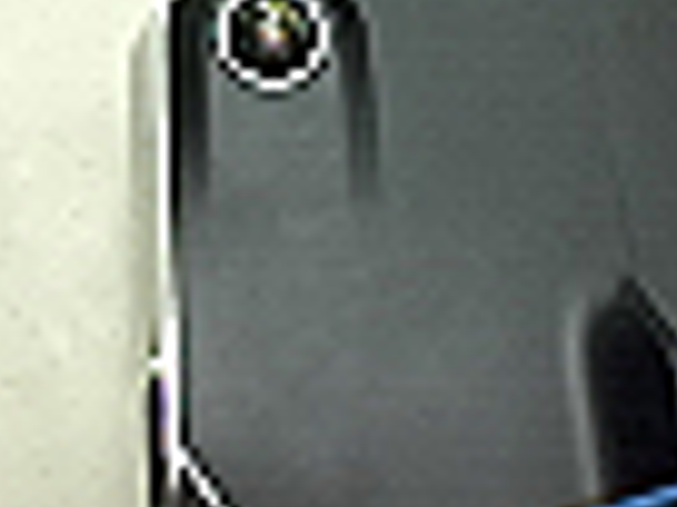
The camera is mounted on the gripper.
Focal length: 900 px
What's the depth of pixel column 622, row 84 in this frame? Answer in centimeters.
Approx. 49.7 centimeters
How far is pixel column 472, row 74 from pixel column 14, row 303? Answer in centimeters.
Approx. 37.1 centimeters
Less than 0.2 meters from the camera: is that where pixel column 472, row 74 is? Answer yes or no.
No
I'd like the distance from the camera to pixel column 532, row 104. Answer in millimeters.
Approx. 457 millimeters
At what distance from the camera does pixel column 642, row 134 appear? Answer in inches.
Approx. 19.3 inches
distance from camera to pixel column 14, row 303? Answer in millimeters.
Approx. 656 millimeters
